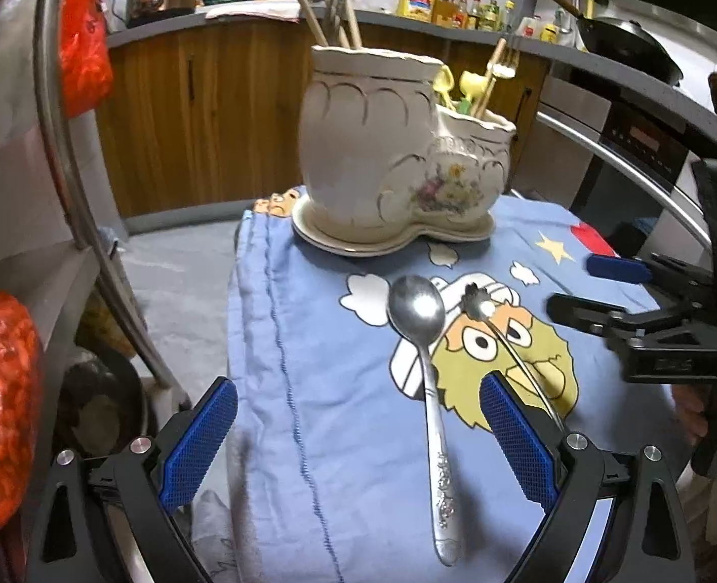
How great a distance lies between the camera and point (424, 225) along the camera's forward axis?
0.810 feet

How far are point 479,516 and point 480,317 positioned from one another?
13.6 cm

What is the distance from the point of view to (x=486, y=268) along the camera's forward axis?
0.847 feet

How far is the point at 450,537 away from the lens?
10.7 cm

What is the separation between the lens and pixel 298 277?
0.218 m

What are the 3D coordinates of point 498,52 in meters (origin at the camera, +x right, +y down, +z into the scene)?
(0.129, -0.222, 0.204)

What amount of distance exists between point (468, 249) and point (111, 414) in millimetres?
634

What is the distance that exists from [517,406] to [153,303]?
991mm

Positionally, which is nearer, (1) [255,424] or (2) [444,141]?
(1) [255,424]

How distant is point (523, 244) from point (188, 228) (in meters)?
1.162

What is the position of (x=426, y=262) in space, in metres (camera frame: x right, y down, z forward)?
(0.055, -0.024, 0.250)

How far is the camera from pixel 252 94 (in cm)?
80.0

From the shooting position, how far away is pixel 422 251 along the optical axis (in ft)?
0.839

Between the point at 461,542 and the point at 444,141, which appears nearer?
the point at 461,542

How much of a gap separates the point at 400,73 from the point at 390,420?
7.34 inches

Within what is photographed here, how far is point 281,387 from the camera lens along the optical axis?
6.07 inches

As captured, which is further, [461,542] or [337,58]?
[337,58]

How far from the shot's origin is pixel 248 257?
21.9cm

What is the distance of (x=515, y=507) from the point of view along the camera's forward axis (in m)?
0.118

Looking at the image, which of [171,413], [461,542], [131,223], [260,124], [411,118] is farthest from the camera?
[131,223]

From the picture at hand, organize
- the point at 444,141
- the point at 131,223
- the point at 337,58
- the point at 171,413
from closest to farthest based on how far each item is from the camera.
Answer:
1. the point at 337,58
2. the point at 444,141
3. the point at 171,413
4. the point at 131,223

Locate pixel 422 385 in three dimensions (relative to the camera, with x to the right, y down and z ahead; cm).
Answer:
(3.6, 5.3, 16.9)

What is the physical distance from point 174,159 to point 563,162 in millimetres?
1141
